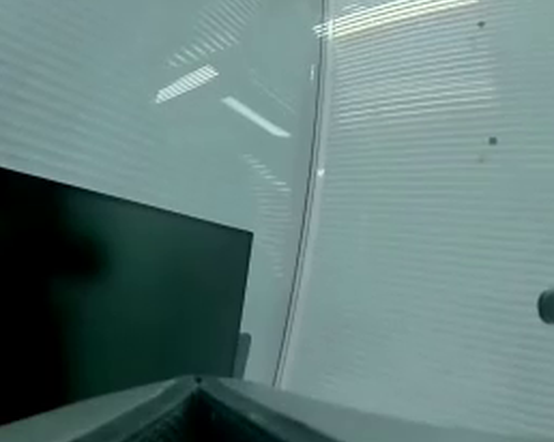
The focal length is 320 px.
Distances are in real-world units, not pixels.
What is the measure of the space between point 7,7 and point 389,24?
103.6 centimetres

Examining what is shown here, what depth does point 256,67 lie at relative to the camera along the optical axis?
79.4 cm

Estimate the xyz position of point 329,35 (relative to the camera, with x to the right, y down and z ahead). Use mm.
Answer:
(209, -647, 1086)

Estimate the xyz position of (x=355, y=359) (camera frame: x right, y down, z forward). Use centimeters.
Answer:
(21.7, 36.0, 84.2)

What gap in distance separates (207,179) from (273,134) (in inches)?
10.78

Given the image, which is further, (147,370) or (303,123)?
(303,123)

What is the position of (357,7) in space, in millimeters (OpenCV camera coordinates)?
(311, -730, 1041)

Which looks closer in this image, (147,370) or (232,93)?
(147,370)

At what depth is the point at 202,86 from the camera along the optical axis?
64.8 cm

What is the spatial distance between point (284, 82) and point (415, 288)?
644 millimetres

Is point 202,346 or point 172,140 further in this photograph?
point 172,140

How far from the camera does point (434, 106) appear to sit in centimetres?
86.0

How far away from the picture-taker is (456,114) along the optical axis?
0.824m

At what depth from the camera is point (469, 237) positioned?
2.503 ft

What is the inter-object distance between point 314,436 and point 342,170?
0.950 metres

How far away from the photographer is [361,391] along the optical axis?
31.87 inches

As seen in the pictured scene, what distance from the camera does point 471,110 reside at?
2.638ft

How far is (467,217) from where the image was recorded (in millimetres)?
774

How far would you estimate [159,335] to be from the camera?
0.371 meters

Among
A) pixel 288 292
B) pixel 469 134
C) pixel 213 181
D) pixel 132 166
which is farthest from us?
pixel 288 292

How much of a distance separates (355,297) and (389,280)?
0.334 ft

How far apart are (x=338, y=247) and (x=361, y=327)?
8.86 inches

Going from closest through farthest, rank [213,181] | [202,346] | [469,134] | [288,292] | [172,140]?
[202,346] → [172,140] → [213,181] → [469,134] → [288,292]
